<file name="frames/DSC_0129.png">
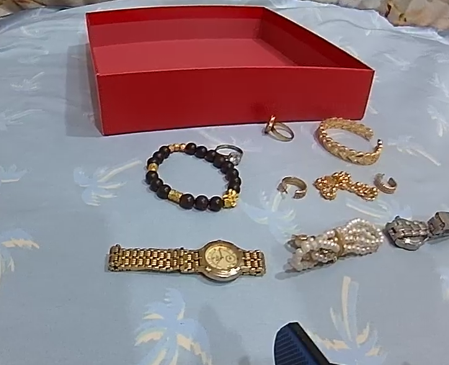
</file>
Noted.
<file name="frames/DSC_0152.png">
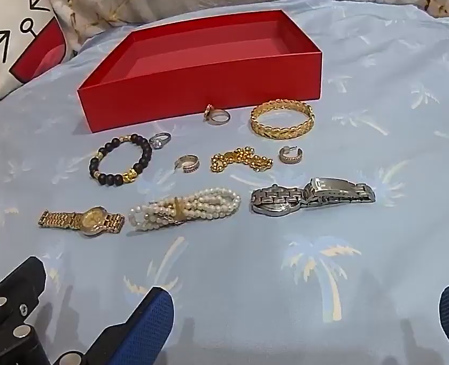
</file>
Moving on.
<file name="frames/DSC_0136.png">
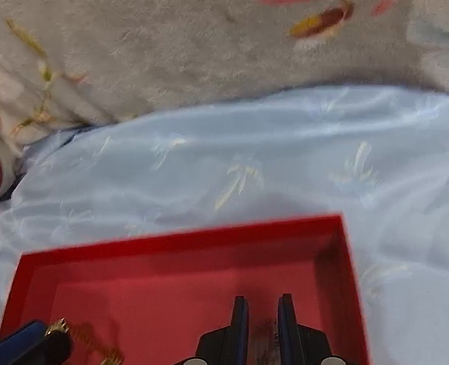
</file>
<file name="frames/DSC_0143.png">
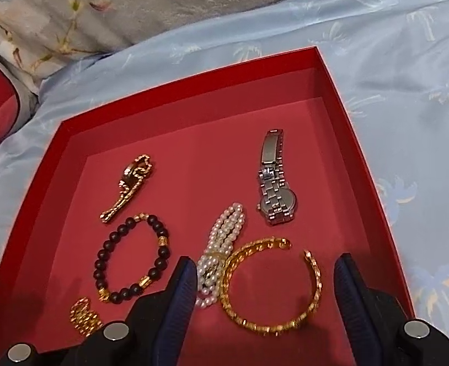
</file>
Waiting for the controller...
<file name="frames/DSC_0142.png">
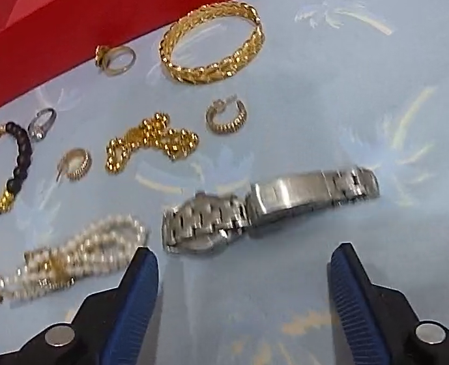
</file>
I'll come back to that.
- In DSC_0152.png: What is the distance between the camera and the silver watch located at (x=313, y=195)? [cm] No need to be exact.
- About 19 centimeters from the camera.
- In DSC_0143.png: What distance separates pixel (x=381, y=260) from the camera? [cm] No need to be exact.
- It's roughly 15 centimeters from the lens.
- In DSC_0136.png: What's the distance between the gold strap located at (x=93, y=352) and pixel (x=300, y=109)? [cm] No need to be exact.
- Somewhere around 25 centimeters.
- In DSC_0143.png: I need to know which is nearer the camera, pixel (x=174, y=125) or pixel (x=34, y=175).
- The nearer one is pixel (x=34, y=175).
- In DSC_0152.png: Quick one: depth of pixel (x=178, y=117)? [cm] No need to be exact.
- Depth: 32 centimeters.
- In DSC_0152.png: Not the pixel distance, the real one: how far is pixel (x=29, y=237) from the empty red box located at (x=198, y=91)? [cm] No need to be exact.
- I get 20 centimeters.
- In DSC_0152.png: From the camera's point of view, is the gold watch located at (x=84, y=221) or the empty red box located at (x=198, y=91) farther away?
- The empty red box.
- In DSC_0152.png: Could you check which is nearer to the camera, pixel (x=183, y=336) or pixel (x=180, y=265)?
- Pixel (x=183, y=336).
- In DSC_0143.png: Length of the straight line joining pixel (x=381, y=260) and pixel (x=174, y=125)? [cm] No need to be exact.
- Looks like 21 centimeters.
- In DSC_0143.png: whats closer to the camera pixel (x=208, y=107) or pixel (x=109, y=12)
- The closer one is pixel (x=208, y=107).
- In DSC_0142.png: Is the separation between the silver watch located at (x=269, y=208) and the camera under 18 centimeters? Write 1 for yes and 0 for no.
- 1
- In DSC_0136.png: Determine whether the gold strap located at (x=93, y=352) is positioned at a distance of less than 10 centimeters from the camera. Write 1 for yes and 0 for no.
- 0
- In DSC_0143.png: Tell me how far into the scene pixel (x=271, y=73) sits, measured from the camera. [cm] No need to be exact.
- Close to 26 centimeters.
